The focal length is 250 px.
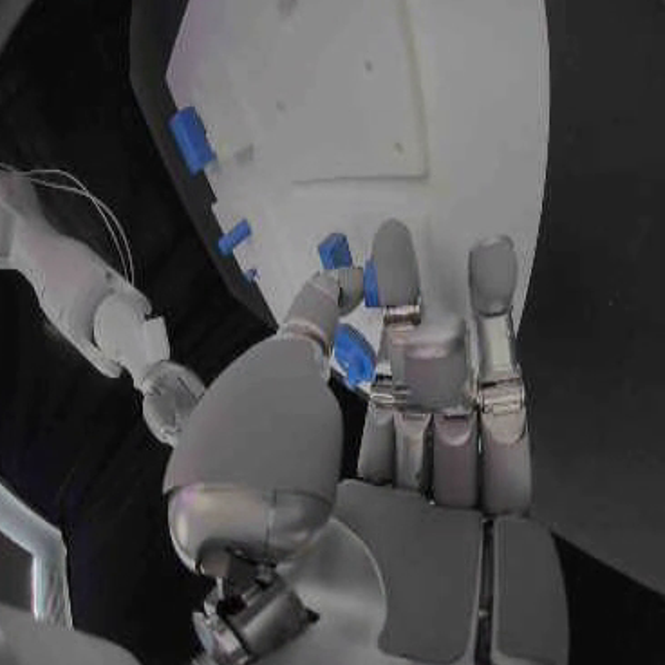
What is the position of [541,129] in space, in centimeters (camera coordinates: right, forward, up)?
(6.9, 5.3, 5.7)

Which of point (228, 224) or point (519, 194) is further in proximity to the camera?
point (228, 224)

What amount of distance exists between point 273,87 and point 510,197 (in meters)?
0.135

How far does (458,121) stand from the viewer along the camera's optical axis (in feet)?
0.241

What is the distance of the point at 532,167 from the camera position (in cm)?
6.2

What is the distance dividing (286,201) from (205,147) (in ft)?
0.465

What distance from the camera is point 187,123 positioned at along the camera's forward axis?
0.208m

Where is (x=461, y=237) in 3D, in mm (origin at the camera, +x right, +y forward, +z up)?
(59, 100, 36)

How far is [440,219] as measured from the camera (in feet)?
0.338

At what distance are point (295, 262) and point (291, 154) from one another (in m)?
0.104

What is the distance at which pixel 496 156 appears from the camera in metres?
0.070

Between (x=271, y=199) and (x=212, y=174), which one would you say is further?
(x=212, y=174)

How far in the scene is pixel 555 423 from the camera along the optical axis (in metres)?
0.111

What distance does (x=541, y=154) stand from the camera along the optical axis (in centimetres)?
5.9

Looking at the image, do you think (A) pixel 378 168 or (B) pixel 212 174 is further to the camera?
(B) pixel 212 174

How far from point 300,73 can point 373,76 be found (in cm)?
4.4

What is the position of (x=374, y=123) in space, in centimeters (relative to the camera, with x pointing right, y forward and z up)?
(1.7, 9.0, 7.2)

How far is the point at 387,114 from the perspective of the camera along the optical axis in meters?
0.084

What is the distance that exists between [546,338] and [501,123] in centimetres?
8.6

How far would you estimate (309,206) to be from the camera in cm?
17.0

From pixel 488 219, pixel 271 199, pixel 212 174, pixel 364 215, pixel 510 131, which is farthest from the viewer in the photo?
pixel 212 174

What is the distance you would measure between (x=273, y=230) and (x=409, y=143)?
0.578ft

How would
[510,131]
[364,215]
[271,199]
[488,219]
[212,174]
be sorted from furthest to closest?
1. [212,174]
2. [271,199]
3. [364,215]
4. [488,219]
5. [510,131]
